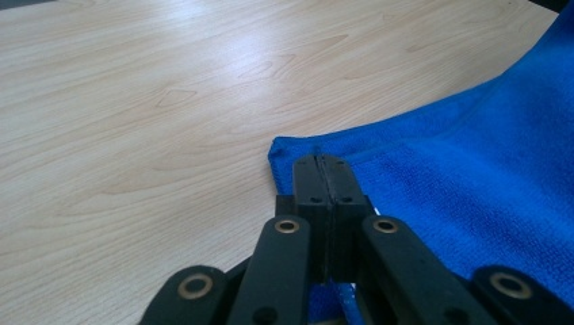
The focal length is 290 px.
Identify whichever of the surface at <463, 49> and the surface at <207, 182> lies farther from the camera. -> surface at <463, 49>
I'm trying to tell which is farther from the camera, the surface at <29, 168> or the surface at <150, 81>. -> surface at <150, 81>
Tell me how far into the scene the surface at <413, 64> sits, measured from the camera. [millimeters] Roughly is fine. Leave out the unit. -> 282
Quick sanity check: the surface at <295, 26> more than 200 mm out from the camera? Reply YES or NO. -> YES.
What distance is the surface at <219, 259> from the camera at, in millimeters? Roughly is fine. Leave out the unit. -> 151
